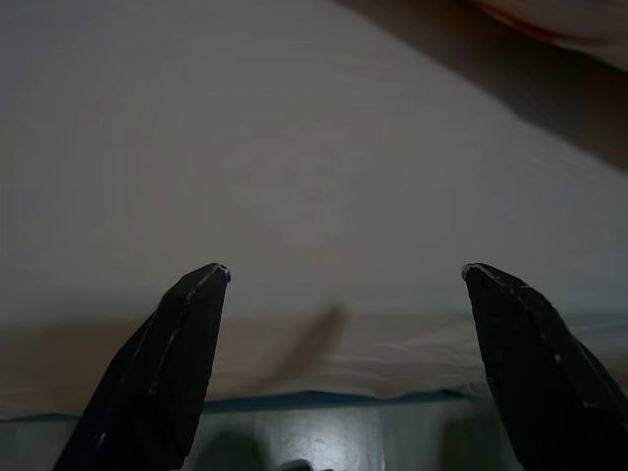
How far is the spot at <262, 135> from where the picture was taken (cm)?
22.2cm
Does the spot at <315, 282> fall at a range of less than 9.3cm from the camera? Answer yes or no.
no
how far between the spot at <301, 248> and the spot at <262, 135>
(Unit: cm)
7.1cm
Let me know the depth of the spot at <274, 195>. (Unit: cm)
20.5cm
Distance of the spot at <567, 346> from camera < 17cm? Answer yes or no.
yes
